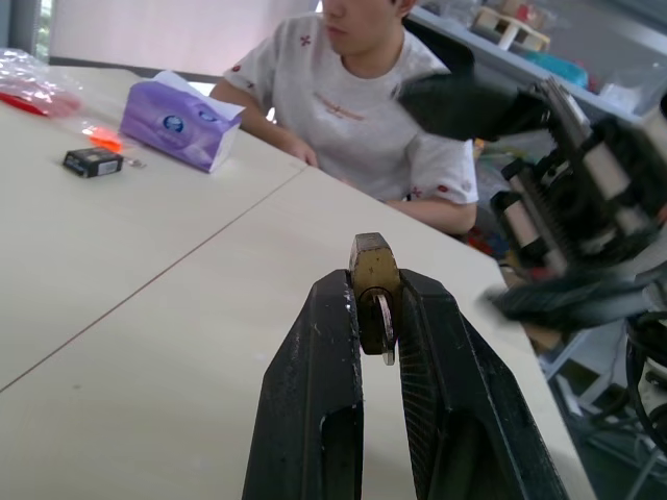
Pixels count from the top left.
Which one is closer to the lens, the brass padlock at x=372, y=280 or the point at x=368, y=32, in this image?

the brass padlock at x=372, y=280

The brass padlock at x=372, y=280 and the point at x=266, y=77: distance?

approx. 94.4 cm

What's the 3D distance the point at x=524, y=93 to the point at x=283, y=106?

approx. 83.4 cm

